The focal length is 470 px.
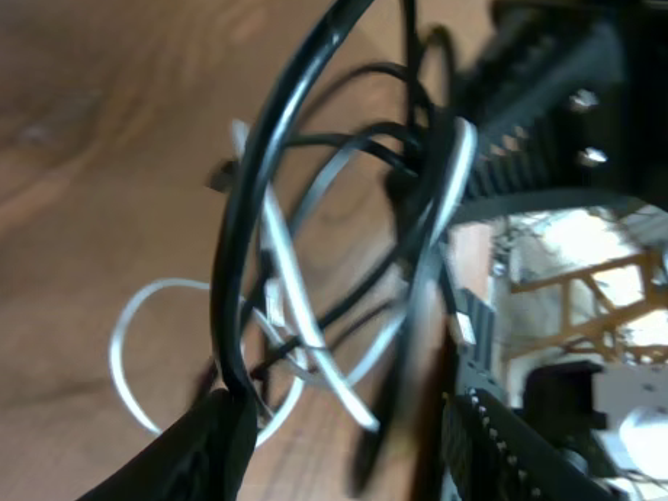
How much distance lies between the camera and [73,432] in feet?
0.935

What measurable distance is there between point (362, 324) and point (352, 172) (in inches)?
7.88

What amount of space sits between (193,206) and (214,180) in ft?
0.115

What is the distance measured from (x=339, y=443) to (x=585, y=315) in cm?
218.2

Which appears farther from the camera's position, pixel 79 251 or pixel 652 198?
pixel 79 251

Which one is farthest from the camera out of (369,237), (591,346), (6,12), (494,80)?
(591,346)

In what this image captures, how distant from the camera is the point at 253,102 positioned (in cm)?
51.7

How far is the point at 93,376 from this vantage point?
0.305 meters

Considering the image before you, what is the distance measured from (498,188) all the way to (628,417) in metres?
0.261

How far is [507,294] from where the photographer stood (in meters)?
2.547

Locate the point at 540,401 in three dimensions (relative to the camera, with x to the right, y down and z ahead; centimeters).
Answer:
(16.8, 12.3, 37.5)

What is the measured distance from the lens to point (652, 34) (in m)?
0.131

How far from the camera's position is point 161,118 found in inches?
16.83

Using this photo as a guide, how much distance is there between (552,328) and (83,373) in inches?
91.93

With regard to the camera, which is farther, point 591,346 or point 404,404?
point 591,346

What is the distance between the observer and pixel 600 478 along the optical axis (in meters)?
0.347

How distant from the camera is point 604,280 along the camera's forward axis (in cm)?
223.8

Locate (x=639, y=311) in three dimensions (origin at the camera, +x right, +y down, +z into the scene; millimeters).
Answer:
(1256, 251, 1878)

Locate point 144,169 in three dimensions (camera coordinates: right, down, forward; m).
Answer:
(-0.156, -0.067, 0.394)

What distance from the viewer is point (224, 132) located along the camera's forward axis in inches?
18.44

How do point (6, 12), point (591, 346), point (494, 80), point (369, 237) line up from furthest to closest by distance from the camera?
point (591, 346) > point (369, 237) > point (6, 12) > point (494, 80)

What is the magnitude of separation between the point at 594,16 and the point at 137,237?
328 mm

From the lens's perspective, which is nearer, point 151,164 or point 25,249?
point 25,249
